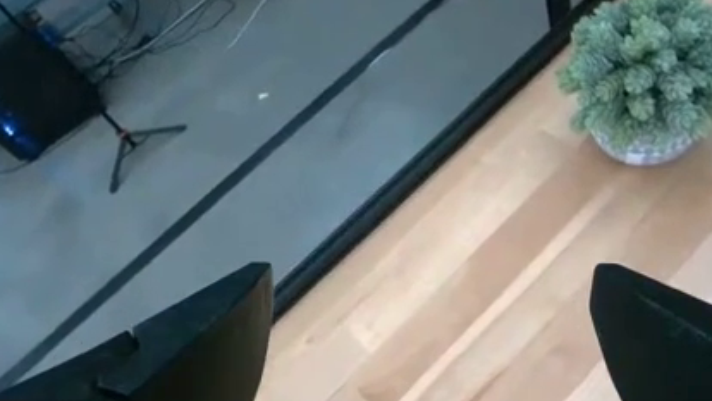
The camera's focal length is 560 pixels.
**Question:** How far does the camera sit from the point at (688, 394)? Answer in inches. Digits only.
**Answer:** 3.0

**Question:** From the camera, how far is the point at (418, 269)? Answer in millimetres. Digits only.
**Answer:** 525

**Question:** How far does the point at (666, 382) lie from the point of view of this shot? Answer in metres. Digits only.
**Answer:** 0.080

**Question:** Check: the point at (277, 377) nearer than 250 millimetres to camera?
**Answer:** no

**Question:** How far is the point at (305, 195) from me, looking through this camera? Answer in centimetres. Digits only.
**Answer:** 187.3

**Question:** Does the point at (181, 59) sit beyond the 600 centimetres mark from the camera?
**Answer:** no

